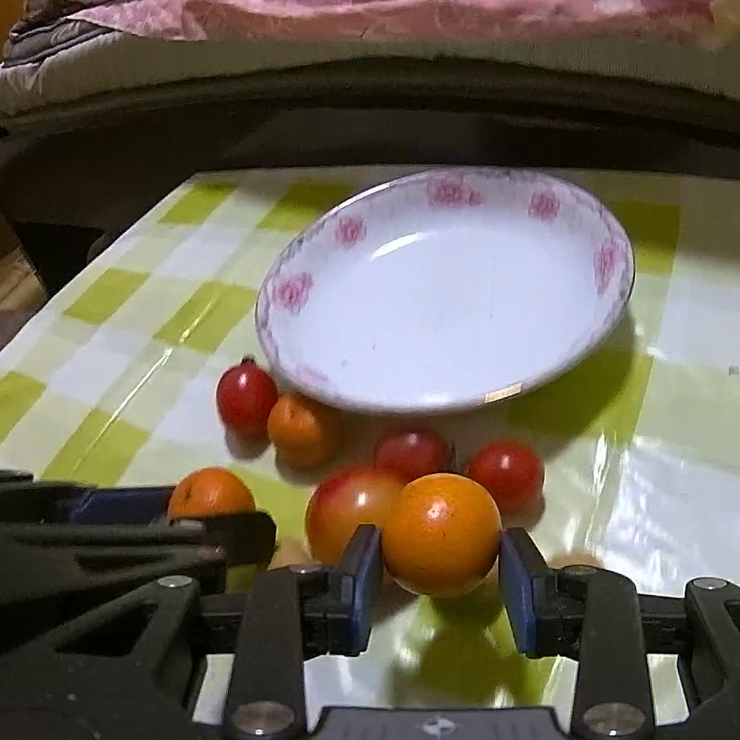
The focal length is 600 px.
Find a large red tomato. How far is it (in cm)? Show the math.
Location: (352, 507)
Opposite edges: (307, 541), (390, 471)
Size in pixels = √((390 − 307)² + (541 − 471)²) = 109 px
Real size ≈ 3.9 cm
Distance from the camera = focal length × real size / size in pixels = 600 × 3.9 / 109 = 21.5 cm
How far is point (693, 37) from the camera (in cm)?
24.9
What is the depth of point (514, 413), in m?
0.259
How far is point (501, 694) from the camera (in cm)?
18.3
